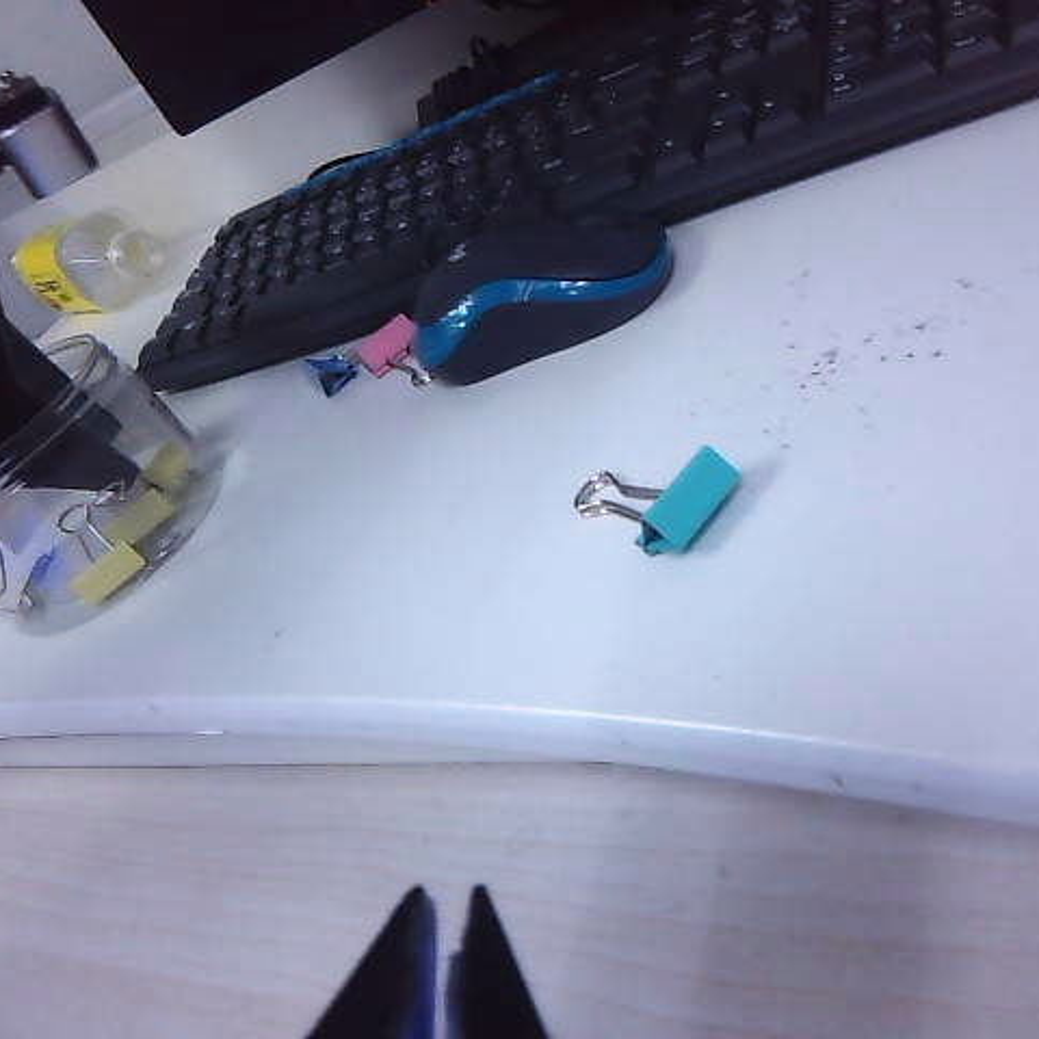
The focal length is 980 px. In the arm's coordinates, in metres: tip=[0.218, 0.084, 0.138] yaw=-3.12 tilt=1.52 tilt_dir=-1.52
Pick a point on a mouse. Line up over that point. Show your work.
Mouse: at (522, 293)
Where the gripper would land: below the image
Gap right in the image ≈ -0.023 m
Gap up in the image ≈ 0.252 m
Image right, in the arm's axes = (cos(yaw), sin(yaw)) = (cos(-3.12), sin(-3.12)) = (-1.000, -0.022)
Image up, in the arm's axes = (-sin(yaw), cos(yaw)) = (0.022, -1.000)
Move = gap right * image right + gap up * image up = -0.023 * (-1.000, -0.022) + 0.252 * (0.022, -1.000) = (0.029, -0.251) m
Target = tip + move = (0.218, 0.084) + (0.029, -0.251) = (0.247, -0.167) m
Length of the move = sqrt(0.029^2 + (-0.251)^2) = 0.253 m
Lined up already (within 0.02 m)? 0.253 >= 0.02, so no
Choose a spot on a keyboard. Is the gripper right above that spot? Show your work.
Keyboard: at (687, 109)
Where the gripper would land: below the image
Gap right in the image ≈ 0.047 m
Gap up in the image ≈ 0.343 m
Image right, in the arm's axes = (cos(yaw), sin(yaw)) = (cos(-3.12), sin(-3.12)) = (-1.000, -0.022)
Image up, in the arm's axes = (-sin(yaw), cos(yaw)) = (0.022, -1.000)
Move = gap right * image right + gap up * image up = 0.047 * (-1.000, -0.022) + 0.343 * (0.022, -1.000) = (-0.039, -0.344) m
Target = tip + move = (0.218, 0.084) + (-0.039, -0.344) = (0.179, -0.260) m
Length of the move = sqrt((-0.039)^2 + (-0.344)^2) = 0.346 m
Lined up (within 0.02 m)? 0.346 >= 0.02, so no
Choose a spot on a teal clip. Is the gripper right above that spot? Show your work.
Teal clip: at (687, 507)
Where the gripper would land: below the image
Gap right in the image ≈ 0.014 m
Gap up in the image ≈ 0.134 m
Image right, in the arm's axes = (cos(yaw), sin(yaw)) = (cos(-3.12), sin(-3.12)) = (-1.000, -0.022)
Image up, in the arm's axes = (-sin(yaw), cos(yaw)) = (0.022, -1.000)
Move = gap right * image right + gap up * image up = 0.014 * (-1.000, -0.022) + 0.134 * (0.022, -1.000) = (-0.011, -0.134) m
Target = tip + move = (0.218, 0.084) + (-0.011, -0.134) = (0.207, -0.050) m
Length of the move = sqrt((-0.011)^2 + (-0.134)^2) = 0.134 m
Lined up (within 0.02 m)? 0.134 >= 0.02, so no
